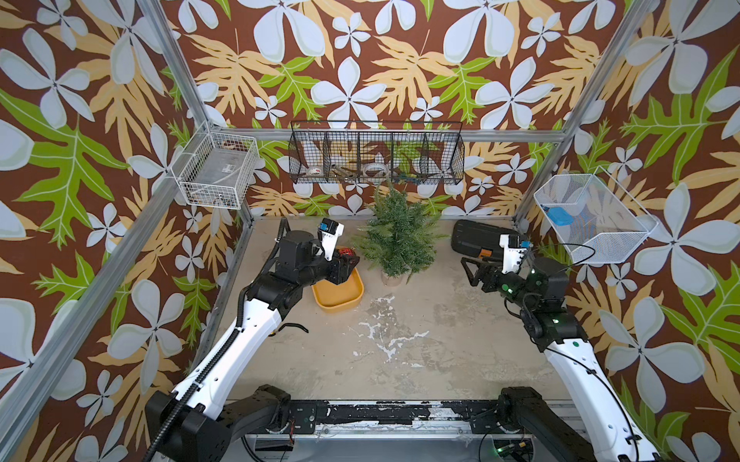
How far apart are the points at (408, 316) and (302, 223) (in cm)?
61.2
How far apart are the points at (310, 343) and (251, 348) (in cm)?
44.6
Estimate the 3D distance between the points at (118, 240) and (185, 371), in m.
0.463
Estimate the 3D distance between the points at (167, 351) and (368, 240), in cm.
61.9
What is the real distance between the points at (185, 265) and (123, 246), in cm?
25.9
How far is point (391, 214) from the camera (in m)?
0.770
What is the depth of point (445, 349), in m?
0.881
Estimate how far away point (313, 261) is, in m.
0.617
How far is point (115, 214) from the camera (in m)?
0.602
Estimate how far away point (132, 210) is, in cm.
64.7
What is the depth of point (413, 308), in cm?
96.2
